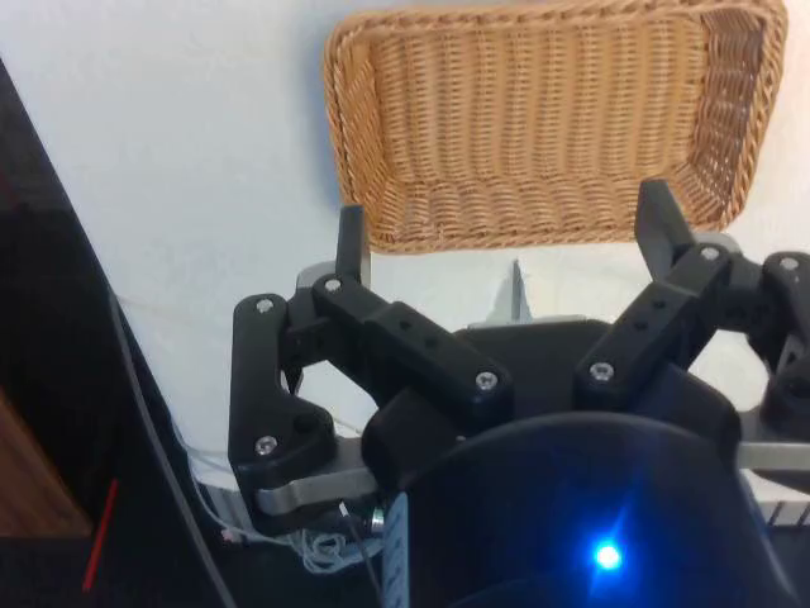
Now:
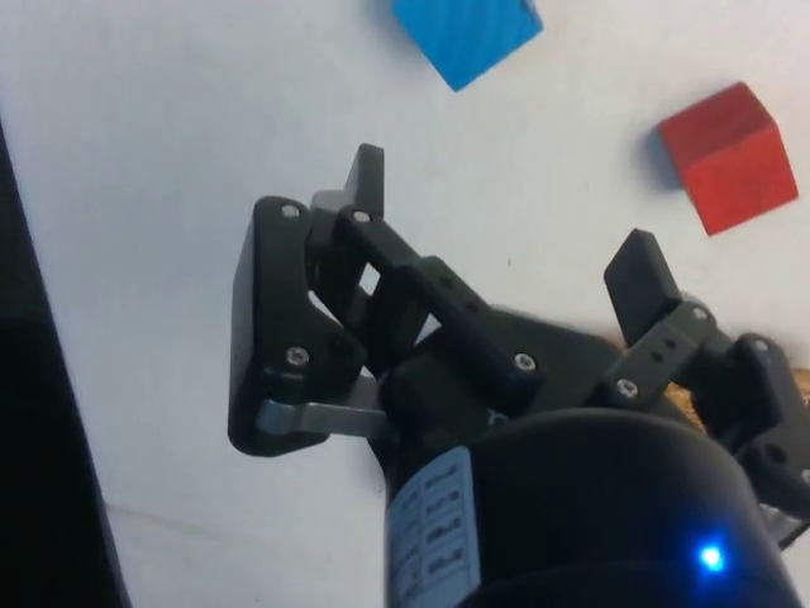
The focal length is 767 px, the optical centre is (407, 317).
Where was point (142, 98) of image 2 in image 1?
out of view
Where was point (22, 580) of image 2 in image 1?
[95, 419]
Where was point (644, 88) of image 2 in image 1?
out of view
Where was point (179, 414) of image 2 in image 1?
[138, 152]
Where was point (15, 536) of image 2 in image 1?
[87, 384]
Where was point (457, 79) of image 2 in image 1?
out of view
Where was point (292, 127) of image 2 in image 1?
out of view
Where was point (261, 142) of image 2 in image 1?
out of view
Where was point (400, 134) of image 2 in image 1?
out of view
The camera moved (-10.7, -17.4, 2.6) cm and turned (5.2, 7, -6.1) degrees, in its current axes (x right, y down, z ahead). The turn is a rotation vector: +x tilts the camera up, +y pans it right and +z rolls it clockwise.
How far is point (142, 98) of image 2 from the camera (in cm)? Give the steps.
Same point in image 1: out of view, so can't triangulate
Depth ≈ 41.2 cm
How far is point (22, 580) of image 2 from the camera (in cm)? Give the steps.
Same point in image 1: (95, 419)
Lens distortion: small
Without the rotation = (95, 419) rotated by (-5.2, -7, 6.1) degrees = (-40, 458)
Disparity in y = 458 − 580 = -122 px
Pixels from centre = 458 − 317 = 141 px
Depth = (focal length × move down − pixels from centre × move ahead) / disparity = (767 × (-17.4) − 141 × 2.6) / (-122) = (-13345.8 − 366.6) / (-122) = -13712.4 / (-122) = 112.4 cm
